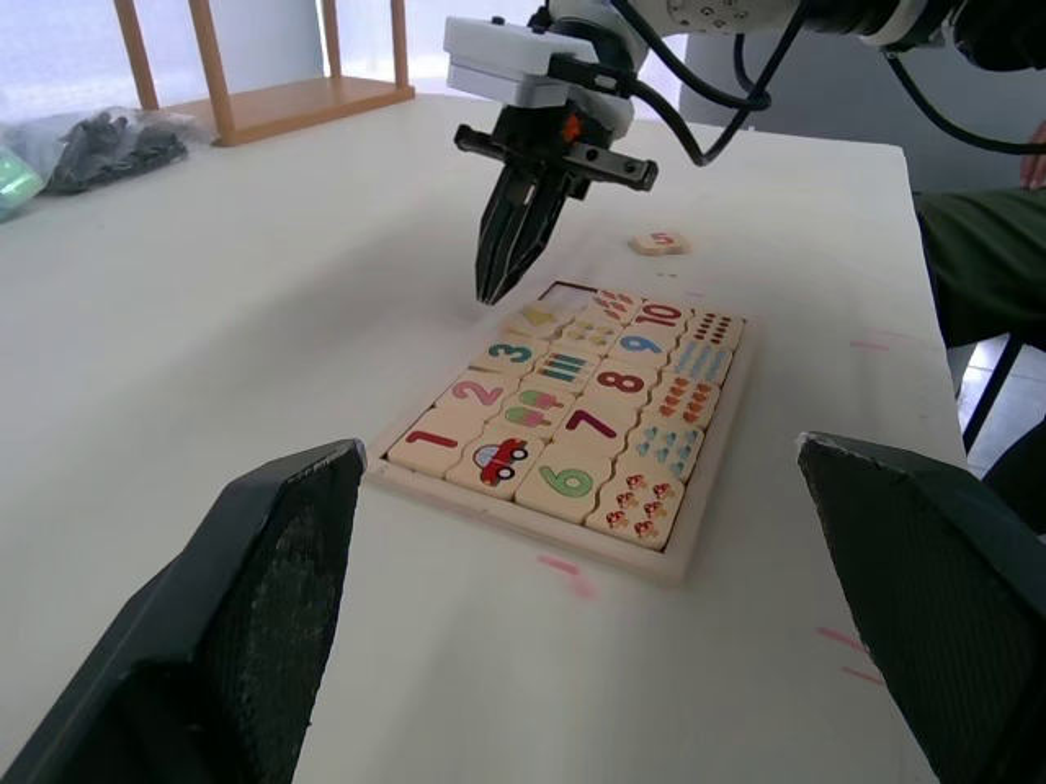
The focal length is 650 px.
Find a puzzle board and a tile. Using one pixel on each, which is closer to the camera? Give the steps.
Puzzle board: pixel (576, 433), depth ≈ 26.4 cm
Tile: pixel (561, 485), depth ≈ 23.7 cm
Compare the depths: 23.7 < 26.4
Answer: tile
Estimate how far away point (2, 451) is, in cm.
24.6
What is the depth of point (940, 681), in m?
0.069
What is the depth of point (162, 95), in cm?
76.7
